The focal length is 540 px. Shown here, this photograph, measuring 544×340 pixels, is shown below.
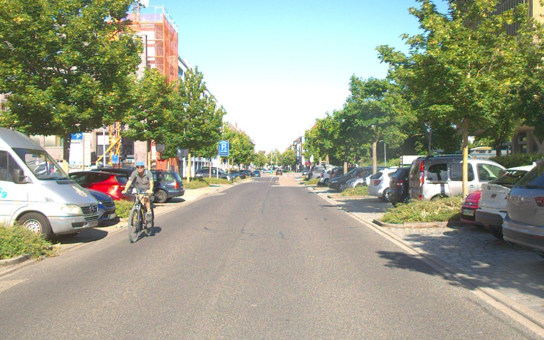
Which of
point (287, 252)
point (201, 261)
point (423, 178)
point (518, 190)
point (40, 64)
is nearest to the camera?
point (518, 190)

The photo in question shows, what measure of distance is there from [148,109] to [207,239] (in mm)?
17442

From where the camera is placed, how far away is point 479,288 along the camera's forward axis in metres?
6.82

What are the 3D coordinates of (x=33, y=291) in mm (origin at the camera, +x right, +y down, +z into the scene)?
(-3084, 1500, 7056)

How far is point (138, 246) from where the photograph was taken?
1092cm

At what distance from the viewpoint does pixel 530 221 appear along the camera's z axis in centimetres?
751

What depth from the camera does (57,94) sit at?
16767mm

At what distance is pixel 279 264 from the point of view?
839 cm

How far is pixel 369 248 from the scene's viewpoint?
10099 millimetres

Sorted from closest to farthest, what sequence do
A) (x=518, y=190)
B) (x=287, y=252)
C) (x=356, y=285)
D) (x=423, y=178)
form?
(x=356, y=285) < (x=518, y=190) < (x=287, y=252) < (x=423, y=178)

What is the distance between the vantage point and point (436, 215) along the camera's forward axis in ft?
46.6

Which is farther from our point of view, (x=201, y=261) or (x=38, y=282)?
(x=201, y=261)

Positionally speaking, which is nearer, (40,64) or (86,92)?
(86,92)

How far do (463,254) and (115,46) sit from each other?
43.7 ft

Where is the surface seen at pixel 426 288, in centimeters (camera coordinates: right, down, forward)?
(197, 145, 678)

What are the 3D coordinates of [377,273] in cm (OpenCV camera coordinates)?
(154, 143, 776)

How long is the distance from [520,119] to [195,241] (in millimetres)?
28981

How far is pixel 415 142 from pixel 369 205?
5852 centimetres

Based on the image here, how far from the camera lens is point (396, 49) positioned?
15556 millimetres

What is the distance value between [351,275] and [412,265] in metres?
1.39

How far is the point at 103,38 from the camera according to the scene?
54.2 ft

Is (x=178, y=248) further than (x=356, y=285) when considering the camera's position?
Yes

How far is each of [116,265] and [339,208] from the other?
12.8m
